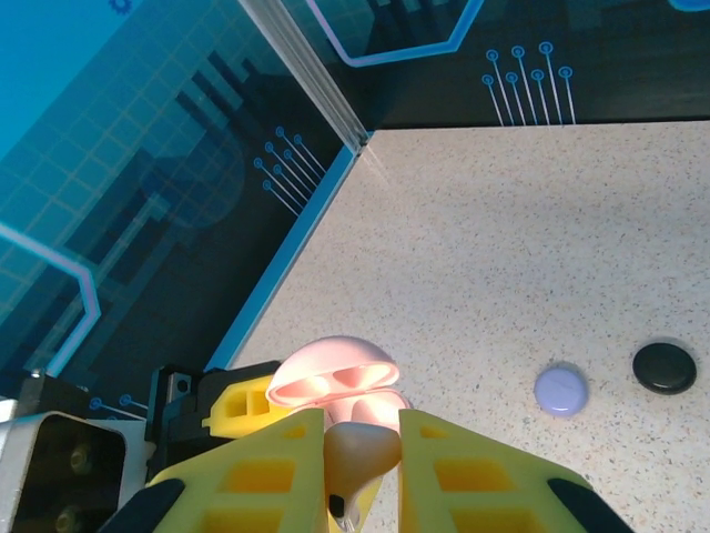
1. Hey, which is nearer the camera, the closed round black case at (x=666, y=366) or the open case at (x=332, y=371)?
the open case
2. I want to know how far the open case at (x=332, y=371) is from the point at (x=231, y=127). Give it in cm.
67.2cm
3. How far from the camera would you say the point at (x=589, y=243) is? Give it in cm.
51.7cm
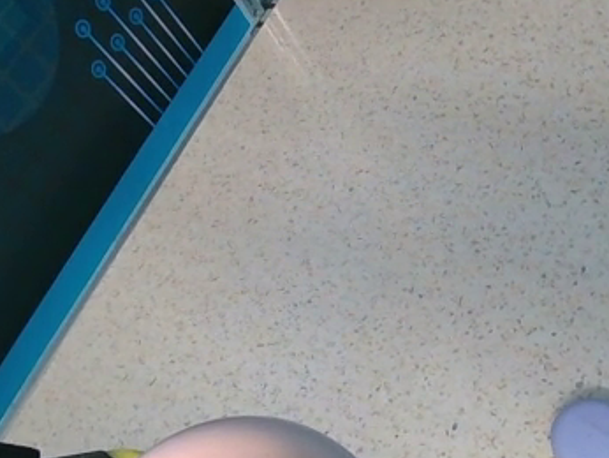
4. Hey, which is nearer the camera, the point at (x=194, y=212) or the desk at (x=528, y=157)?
the desk at (x=528, y=157)
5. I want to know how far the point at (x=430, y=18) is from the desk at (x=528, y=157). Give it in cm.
20.7cm
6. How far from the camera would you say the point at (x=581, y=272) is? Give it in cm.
48.0cm
